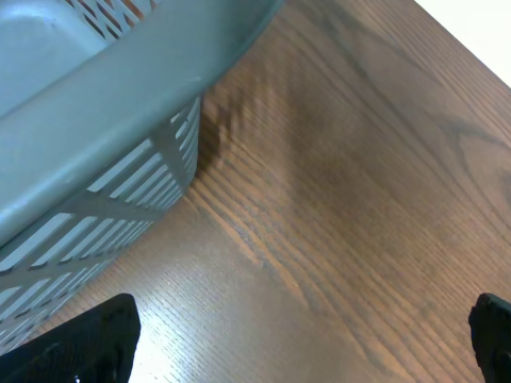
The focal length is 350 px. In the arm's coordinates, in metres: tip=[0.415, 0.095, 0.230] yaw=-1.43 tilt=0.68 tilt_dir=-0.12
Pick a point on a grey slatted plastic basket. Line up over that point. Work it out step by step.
Grey slatted plastic basket: pixel (80, 100)
Going straight down, the gripper lands at: (247, 276)
Error right in the picture ≈ -0.055 m
Error up in the picture ≈ 0.051 m
Picture right, in the arm's axes = (cos(yaw), sin(yaw)) = (cos(-1.43), sin(-1.43)) = (0.140, -0.990)
Picture up, in the arm's axes = (-sin(yaw), cos(yaw)) = (0.990, 0.140)
Move = error right × picture right + error up × picture up = -0.055 × (0.140, -0.990) + 0.051 × (0.990, 0.140) = (0.043, 0.062) m
Goal = tip + move = (0.415, 0.095) + (0.043, 0.062) = (0.458, 0.157) m
Length of the move = √(0.043² + 0.062²) = 0.075 m
Lined up to begin with (within 0.02 m)? 0.075 ≥ 0.02, so no
